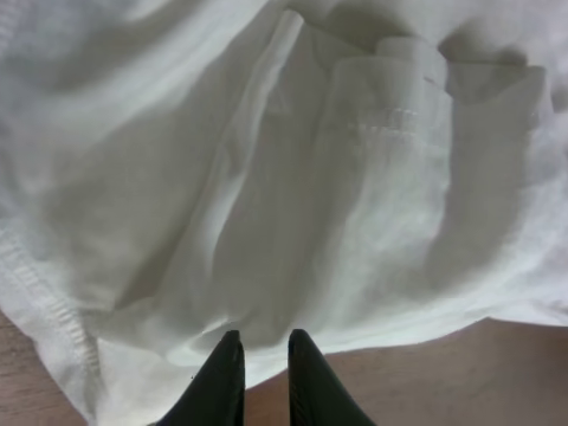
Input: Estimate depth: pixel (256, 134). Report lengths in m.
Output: That's 0.134 m.
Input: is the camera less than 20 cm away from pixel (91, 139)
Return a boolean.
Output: True
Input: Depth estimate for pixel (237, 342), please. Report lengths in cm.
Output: That's 8.5 cm.
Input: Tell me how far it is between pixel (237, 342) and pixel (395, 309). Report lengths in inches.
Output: Approximately 2.8 in.
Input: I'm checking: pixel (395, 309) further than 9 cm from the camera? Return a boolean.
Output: True
